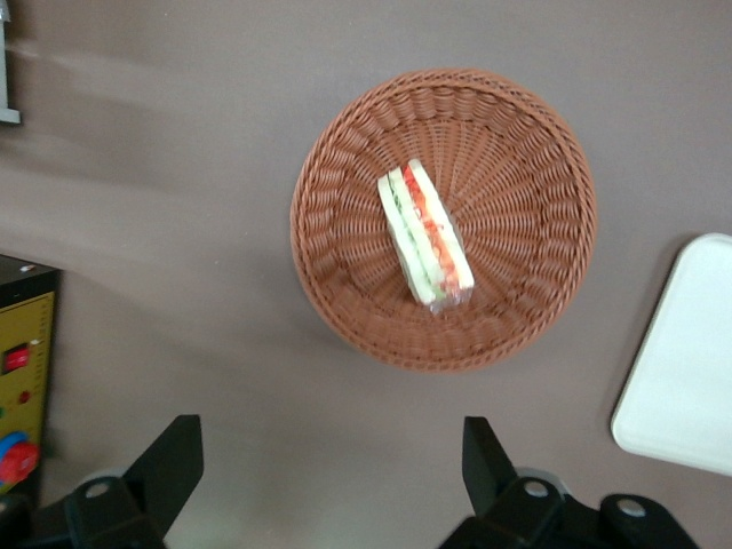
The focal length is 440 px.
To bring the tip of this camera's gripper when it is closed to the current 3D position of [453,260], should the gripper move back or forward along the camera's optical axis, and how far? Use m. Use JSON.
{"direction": "forward", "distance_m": 0.210}

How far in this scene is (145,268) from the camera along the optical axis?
498 mm

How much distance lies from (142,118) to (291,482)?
17.92 inches

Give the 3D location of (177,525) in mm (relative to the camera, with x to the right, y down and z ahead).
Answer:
(-248, 318, 572)

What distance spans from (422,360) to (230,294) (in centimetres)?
22.7

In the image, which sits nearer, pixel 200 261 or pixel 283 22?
pixel 283 22

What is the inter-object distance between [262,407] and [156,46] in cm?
41.0

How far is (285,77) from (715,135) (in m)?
0.45

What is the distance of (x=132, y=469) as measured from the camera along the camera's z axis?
113 mm

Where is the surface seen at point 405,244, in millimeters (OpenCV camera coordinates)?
(32, -32, 394)

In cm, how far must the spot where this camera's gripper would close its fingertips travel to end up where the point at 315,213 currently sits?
30.7

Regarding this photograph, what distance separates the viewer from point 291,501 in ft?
1.84

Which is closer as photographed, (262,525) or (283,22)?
(283,22)

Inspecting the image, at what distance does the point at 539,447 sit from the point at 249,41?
56.0 cm

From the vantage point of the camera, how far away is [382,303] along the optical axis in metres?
0.49

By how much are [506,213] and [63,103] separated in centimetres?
47.6

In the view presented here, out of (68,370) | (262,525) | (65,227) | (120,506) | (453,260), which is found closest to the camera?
(120,506)

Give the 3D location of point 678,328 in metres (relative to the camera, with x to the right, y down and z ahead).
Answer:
(0.351, 0.055, 0.499)

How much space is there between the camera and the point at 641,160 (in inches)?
18.19

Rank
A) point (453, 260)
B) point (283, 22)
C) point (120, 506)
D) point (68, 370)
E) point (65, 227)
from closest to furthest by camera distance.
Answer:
1. point (120, 506)
2. point (453, 260)
3. point (283, 22)
4. point (65, 227)
5. point (68, 370)

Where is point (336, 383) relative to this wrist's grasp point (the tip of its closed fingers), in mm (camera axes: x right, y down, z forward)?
(-26, 70, 361)

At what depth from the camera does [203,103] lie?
0.46m

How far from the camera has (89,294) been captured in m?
0.51

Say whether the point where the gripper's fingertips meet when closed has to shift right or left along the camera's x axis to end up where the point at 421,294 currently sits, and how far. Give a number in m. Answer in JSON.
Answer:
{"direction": "right", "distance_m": 0.056}

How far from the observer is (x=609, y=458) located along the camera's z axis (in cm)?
53.9

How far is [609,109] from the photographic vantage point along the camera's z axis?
0.45 metres

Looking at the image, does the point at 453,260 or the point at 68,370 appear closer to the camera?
the point at 453,260
